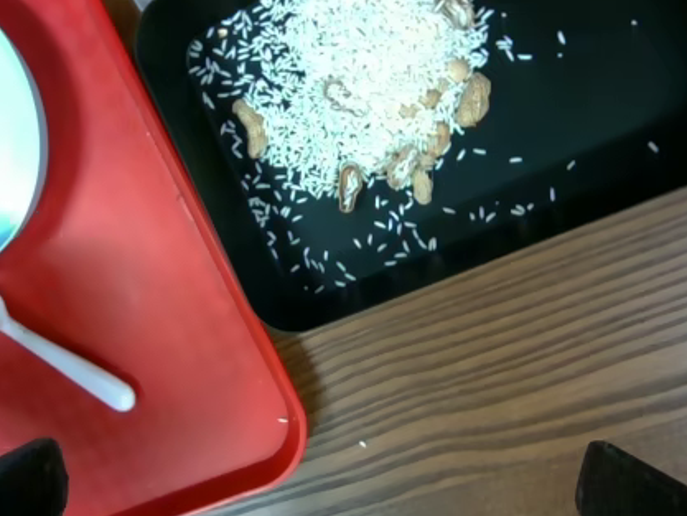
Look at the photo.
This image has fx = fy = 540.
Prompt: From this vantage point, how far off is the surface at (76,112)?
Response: roughly 0.323 m

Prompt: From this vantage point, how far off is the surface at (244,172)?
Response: roughly 0.312 m

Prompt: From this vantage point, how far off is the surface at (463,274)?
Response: roughly 0.306 m

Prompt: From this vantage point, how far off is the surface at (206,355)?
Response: roughly 0.337 m

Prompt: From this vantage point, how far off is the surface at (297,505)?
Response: roughly 0.348 m

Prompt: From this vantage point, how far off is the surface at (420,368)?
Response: roughly 0.318 m

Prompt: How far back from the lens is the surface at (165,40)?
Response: roughly 0.286 m

